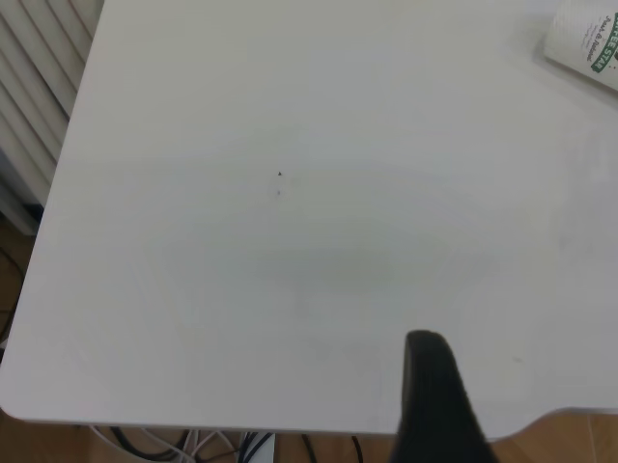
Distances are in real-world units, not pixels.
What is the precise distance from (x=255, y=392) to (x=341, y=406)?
0.067m

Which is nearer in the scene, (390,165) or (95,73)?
(390,165)

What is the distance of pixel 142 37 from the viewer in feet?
2.055

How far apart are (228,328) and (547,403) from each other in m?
0.254

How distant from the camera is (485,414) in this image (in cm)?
44.8

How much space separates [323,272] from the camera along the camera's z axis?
19.77 inches

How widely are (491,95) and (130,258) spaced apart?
1.222 ft

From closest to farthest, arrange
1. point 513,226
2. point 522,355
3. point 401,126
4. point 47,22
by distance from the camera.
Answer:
1. point 522,355
2. point 513,226
3. point 401,126
4. point 47,22

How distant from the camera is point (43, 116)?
3.292 feet

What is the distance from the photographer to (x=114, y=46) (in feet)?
2.041

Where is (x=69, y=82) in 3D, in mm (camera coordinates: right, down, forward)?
(-394, -251, 956)

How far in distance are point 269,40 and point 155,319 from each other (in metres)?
0.317

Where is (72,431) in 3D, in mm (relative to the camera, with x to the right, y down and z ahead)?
(-484, 386, 1193)

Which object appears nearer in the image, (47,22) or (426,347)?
(426,347)

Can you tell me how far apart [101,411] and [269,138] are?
280 millimetres

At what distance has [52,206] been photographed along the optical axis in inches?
21.15

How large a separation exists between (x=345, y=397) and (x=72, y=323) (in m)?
0.229

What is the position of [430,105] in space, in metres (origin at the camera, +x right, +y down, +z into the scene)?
(0.112, -0.130, 0.578)

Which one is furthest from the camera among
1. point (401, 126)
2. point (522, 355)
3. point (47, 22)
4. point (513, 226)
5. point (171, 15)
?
point (47, 22)

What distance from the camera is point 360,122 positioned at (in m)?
0.571

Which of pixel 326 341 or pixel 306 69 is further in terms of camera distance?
pixel 306 69

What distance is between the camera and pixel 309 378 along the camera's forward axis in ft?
1.517

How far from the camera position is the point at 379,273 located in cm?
50.0
